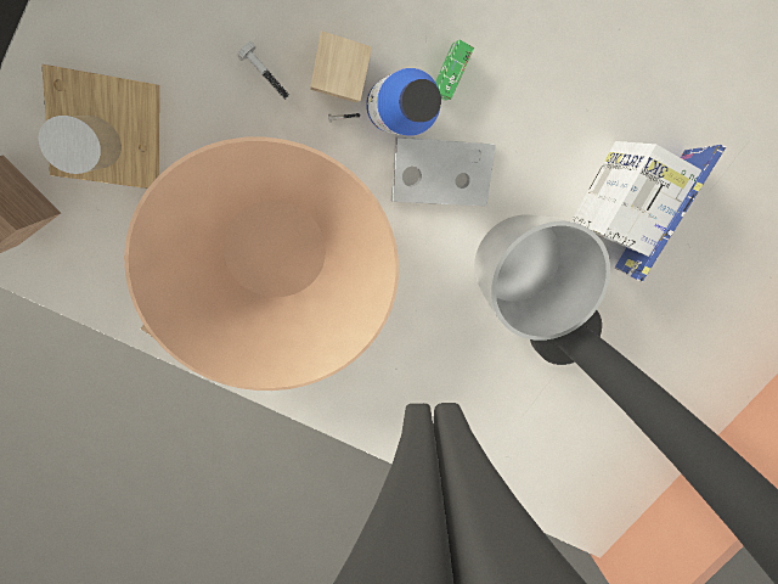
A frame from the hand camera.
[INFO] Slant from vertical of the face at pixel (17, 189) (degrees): 0°
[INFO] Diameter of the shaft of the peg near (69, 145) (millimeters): 47 millimeters
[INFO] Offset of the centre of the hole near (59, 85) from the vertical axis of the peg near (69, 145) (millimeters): 52 millimeters
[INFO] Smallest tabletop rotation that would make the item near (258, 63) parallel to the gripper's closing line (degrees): 49°
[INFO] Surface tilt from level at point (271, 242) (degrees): 0°
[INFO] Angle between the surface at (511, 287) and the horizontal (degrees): 0°
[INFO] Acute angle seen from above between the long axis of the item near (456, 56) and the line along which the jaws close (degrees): 65°
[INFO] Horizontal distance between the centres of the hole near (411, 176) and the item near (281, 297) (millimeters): 167 millimeters
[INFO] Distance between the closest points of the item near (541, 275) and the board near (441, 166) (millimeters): 27 millimeters
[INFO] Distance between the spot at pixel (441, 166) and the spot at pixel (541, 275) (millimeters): 188 millimeters
